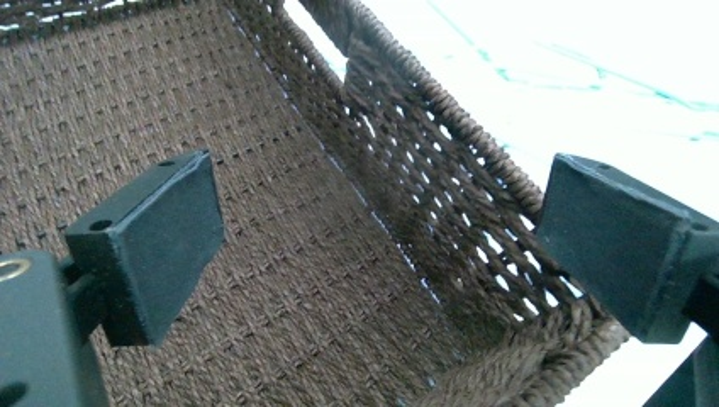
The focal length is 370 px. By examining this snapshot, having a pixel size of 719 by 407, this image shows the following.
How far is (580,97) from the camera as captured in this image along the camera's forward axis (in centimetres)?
32.2

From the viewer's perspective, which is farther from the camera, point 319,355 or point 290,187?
point 290,187

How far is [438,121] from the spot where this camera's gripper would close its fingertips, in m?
0.048

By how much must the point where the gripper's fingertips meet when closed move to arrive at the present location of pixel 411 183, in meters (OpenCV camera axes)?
(0.020, -0.005, 0.069)

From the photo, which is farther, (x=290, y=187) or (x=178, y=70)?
(x=178, y=70)

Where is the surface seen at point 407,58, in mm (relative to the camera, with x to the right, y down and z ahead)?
(19, -56, 142)

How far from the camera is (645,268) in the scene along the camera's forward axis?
0.065 metres

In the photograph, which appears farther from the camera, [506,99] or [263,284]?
[506,99]

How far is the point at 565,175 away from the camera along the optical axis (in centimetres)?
8.2

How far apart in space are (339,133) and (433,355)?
0.139 metres

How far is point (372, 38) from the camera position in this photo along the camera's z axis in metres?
0.154

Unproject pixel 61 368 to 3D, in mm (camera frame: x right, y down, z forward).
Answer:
(-35, 19, 43)

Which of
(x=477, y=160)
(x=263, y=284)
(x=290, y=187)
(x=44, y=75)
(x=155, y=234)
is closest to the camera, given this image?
(x=155, y=234)

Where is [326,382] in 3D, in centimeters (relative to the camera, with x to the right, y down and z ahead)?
(-1.7, 9.1, 18.6)

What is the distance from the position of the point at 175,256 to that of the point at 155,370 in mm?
142

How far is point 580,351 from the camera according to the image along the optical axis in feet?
0.309

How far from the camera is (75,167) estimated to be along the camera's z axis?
0.758ft

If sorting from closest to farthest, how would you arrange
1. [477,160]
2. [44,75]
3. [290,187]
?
[477,160] → [290,187] → [44,75]

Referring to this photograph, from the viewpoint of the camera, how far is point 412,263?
8.70 inches

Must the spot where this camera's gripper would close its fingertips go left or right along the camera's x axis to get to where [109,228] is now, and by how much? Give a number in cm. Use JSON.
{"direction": "left", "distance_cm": 4.6}

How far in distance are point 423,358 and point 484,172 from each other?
0.385 ft

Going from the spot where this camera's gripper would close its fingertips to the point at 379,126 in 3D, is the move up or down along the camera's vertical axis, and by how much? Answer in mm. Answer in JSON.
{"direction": "up", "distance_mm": 33}

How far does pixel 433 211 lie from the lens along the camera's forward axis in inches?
6.68

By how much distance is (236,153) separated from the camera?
0.819 feet

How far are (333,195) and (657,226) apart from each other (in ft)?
0.631

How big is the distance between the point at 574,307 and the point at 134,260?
0.378 feet

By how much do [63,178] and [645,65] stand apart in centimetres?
49.3
